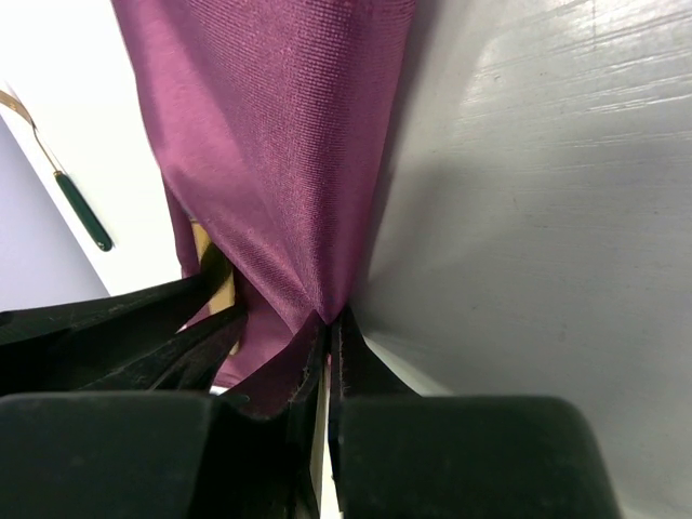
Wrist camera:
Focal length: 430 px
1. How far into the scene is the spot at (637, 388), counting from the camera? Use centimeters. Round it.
8 cm
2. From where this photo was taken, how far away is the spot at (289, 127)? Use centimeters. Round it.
9 cm
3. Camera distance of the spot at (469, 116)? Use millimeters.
77 mm
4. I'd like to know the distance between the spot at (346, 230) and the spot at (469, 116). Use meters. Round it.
0.04 m
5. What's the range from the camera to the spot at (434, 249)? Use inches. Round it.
4 in
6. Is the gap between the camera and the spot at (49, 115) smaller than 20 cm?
nope
